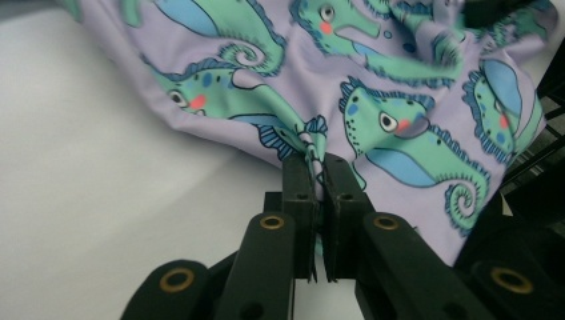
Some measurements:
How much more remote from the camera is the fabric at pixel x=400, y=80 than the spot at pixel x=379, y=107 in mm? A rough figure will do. 24 mm.
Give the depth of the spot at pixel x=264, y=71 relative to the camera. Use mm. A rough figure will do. 146 mm.
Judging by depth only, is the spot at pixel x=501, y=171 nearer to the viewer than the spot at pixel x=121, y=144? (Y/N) N.
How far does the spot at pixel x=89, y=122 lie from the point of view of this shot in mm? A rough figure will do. 121 mm.
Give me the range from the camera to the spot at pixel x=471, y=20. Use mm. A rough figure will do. 216 mm.
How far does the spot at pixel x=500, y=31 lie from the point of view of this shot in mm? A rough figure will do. 215 mm.
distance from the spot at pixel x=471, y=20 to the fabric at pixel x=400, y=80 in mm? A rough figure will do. 105 mm.
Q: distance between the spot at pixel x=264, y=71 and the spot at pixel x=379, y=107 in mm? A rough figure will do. 61 mm.
